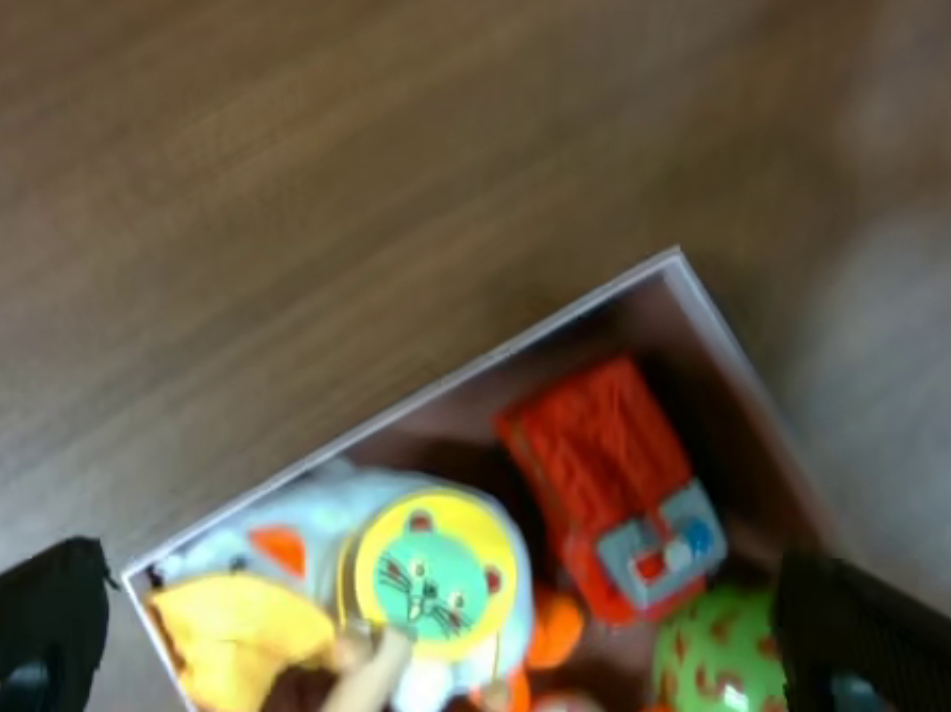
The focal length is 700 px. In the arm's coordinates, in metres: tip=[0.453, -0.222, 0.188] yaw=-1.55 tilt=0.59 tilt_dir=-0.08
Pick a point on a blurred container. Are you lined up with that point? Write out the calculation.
Blurred container: pixel (414, 414)
Going straight down, the gripper lands at: (416, 487)
Error right in the picture ≈ 0.000 m
Error up in the picture ≈ 0.024 m
Picture right, in the arm's axes = (cos(yaw), sin(yaw)) = (cos(-1.55), sin(-1.55)) = (0.021, -1.000)
Picture up, in the arm's axes = (-sin(yaw), cos(yaw)) = (1.000, 0.021)
Move = error right × picture right + error up × picture up = 0.000 × (0.021, -1.000) + 0.024 × (1.000, 0.021) = (0.024, 0.001) m
New position = tip + move = (0.453, -0.222) + (0.024, 0.001) = (0.477, -0.221) m
Length of the move = √(0.024² + 0.001²) = 0.024 m
Lined up (within 0.02 m)? 0.024 ≥ 0.02, so no
